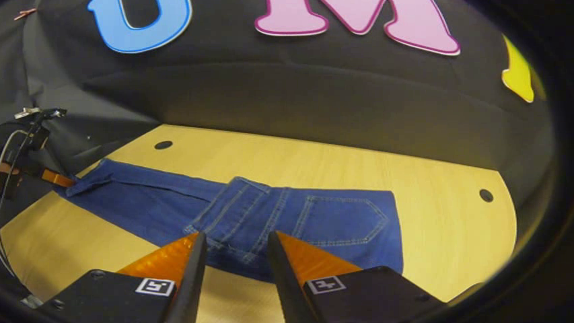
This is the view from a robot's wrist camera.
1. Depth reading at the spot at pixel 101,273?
2.3 inches
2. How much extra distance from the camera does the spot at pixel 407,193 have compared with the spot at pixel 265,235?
4.6 inches
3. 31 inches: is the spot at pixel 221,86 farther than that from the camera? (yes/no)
no
